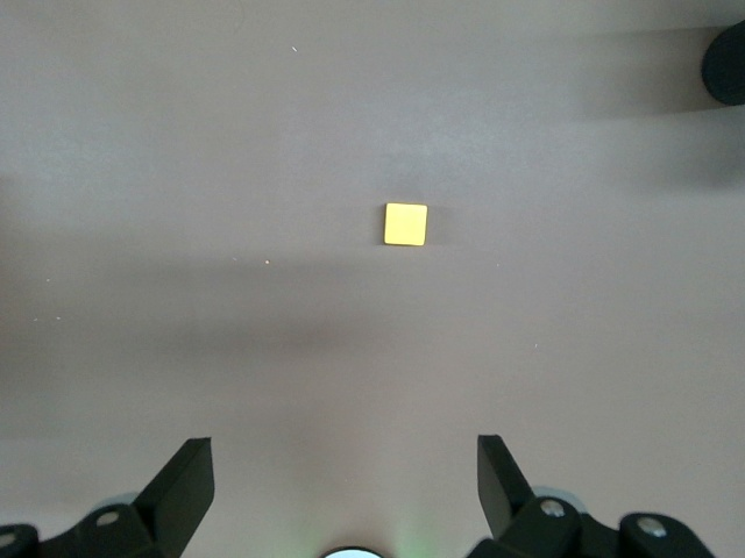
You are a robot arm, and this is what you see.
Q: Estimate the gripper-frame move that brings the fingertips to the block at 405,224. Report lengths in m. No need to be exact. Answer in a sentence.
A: In the tool frame, the offset from the fingertips to the block at 405,224 is 0.05 m to the right, 0.08 m up and 0.41 m forward.
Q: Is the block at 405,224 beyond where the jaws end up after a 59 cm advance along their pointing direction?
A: nope
